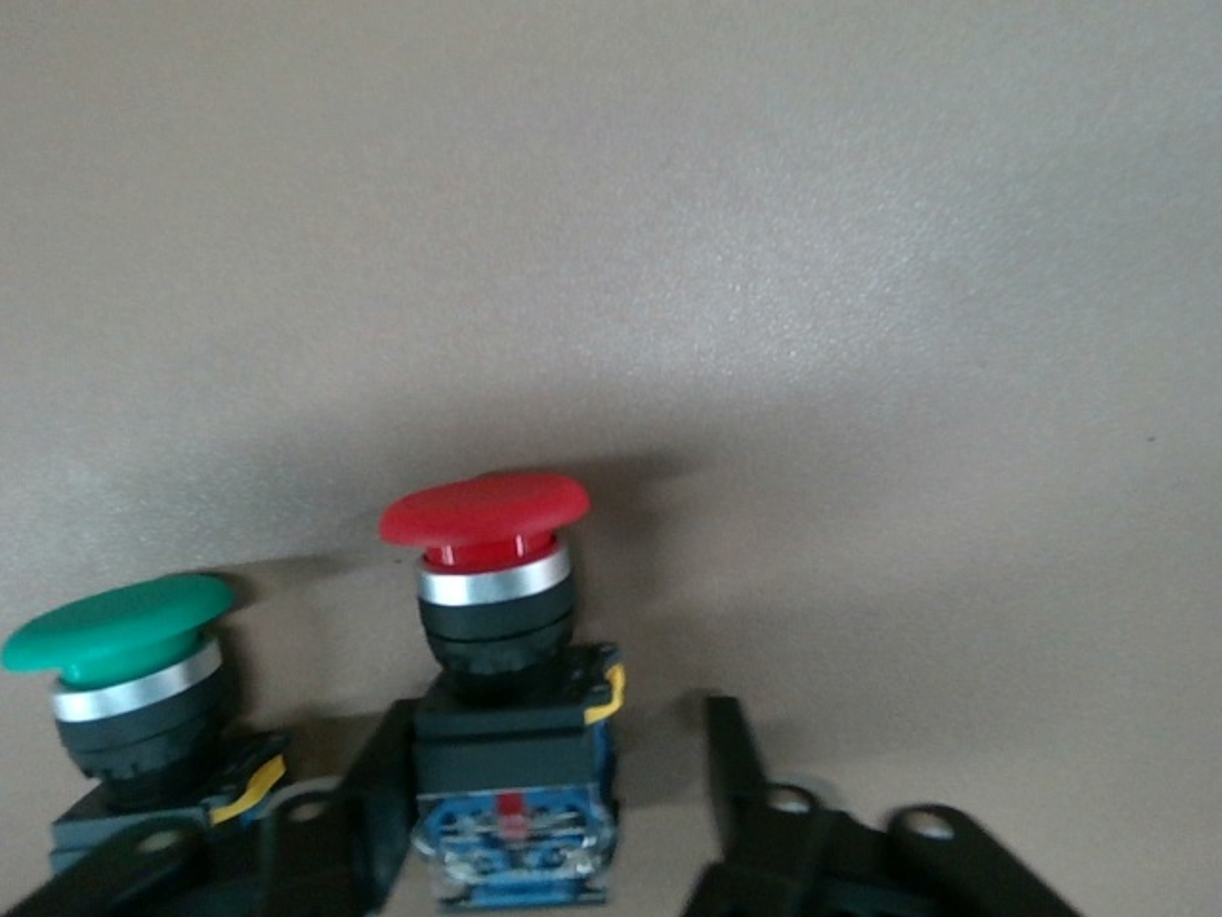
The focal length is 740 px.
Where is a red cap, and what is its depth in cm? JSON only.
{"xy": [482, 512], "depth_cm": 13.4}
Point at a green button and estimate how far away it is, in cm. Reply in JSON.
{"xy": [121, 669], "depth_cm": 14.1}
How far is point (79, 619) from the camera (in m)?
0.144
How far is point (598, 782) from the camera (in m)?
0.139
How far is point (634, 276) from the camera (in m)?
0.150
